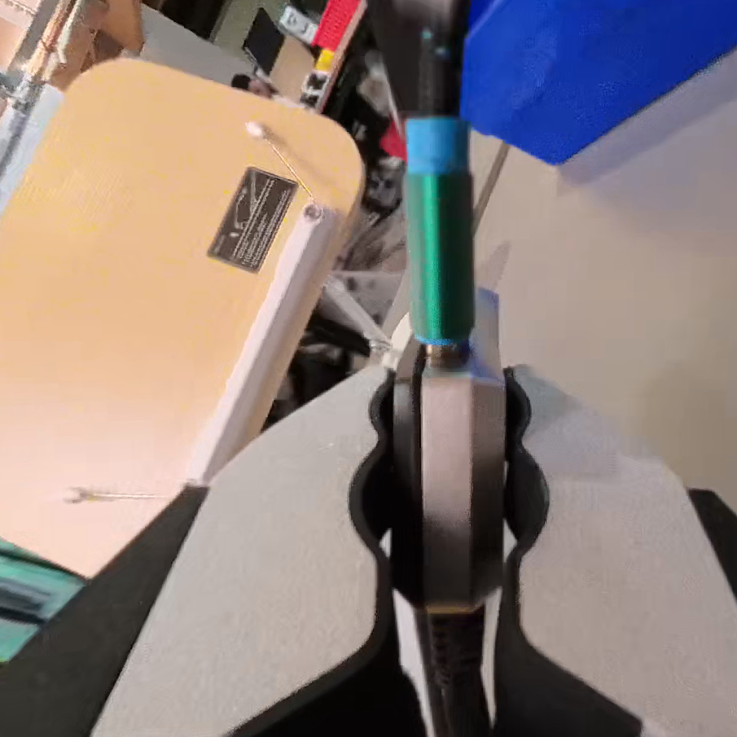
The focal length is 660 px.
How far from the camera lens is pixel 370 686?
6.8 cm

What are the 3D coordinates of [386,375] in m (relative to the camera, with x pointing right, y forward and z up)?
(0.004, 0.122, -0.002)

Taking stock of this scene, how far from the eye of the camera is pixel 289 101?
13.528 feet

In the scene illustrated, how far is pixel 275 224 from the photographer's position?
467 mm

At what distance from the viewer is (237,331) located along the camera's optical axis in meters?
0.453

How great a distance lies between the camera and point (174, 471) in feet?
1.430

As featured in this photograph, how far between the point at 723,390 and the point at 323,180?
32.2cm

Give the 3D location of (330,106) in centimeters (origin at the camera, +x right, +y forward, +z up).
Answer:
(-20.2, 430.0, 160.2)

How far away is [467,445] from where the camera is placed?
95 mm

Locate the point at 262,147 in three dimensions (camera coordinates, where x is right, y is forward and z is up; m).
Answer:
(-0.069, 0.484, 0.150)

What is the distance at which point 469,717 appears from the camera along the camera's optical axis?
106 mm

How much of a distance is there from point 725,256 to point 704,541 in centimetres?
20.8

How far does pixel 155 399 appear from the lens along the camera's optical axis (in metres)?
0.452

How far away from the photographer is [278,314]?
42.9 centimetres
